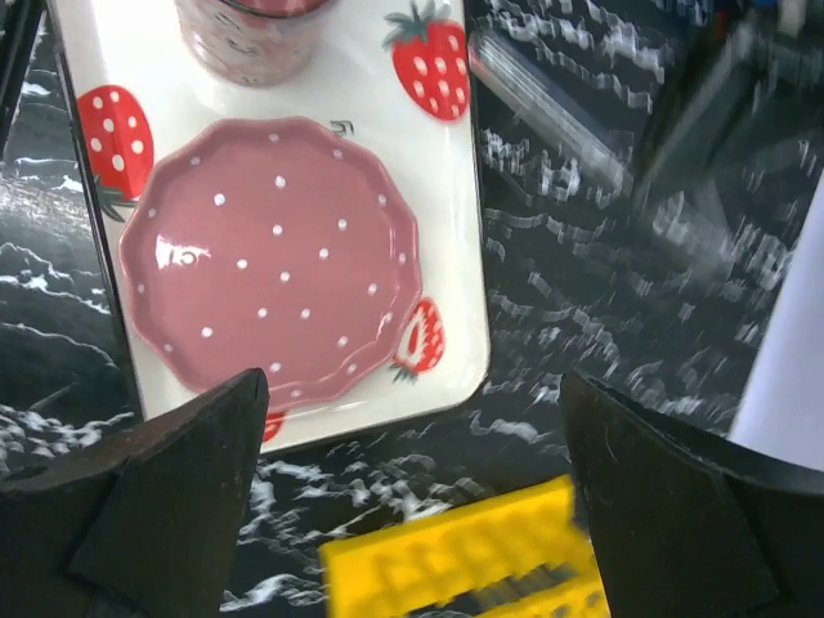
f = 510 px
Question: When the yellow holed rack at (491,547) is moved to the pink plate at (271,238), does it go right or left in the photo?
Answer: Left

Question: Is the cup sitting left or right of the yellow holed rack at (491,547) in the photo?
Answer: Left

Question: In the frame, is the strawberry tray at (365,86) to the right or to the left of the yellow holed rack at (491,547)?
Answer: Left

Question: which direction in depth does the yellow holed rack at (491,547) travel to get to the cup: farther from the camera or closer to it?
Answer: Closer

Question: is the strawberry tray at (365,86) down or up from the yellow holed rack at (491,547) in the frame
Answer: Up

